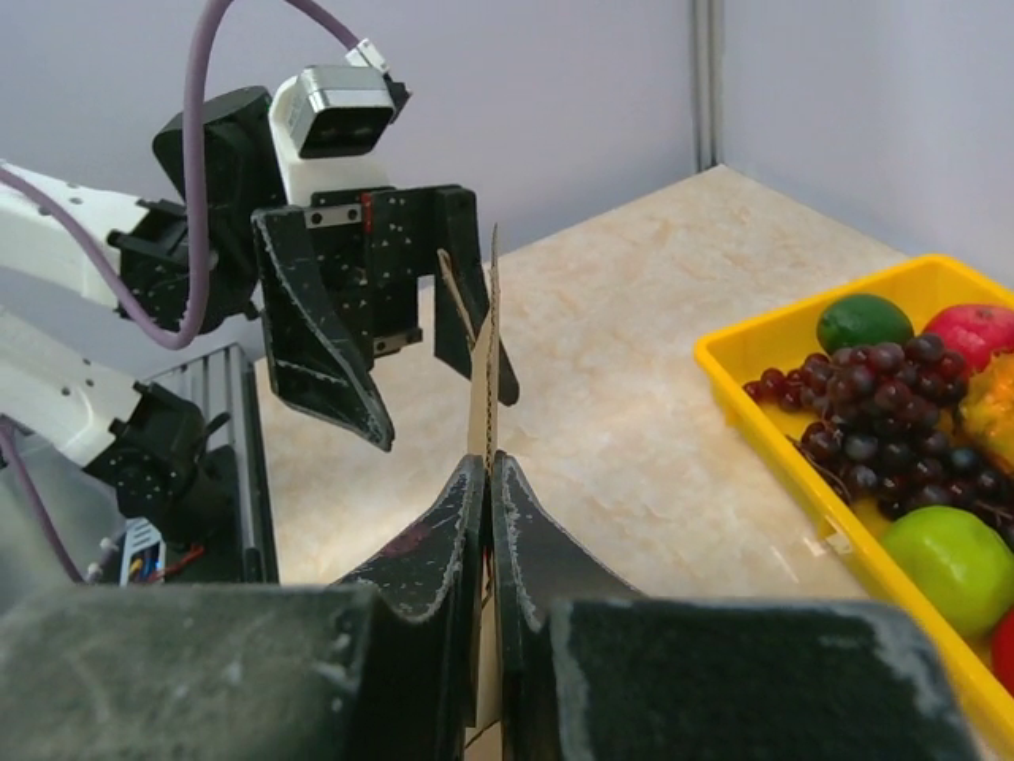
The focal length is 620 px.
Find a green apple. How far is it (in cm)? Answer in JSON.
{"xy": [956, 558], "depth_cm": 35.2}
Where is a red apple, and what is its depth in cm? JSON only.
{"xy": [976, 332], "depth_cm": 46.2}
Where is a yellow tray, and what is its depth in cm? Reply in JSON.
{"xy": [734, 355], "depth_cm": 54.8}
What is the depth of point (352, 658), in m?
0.031
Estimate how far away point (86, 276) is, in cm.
37.5
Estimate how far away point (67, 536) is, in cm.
63.6
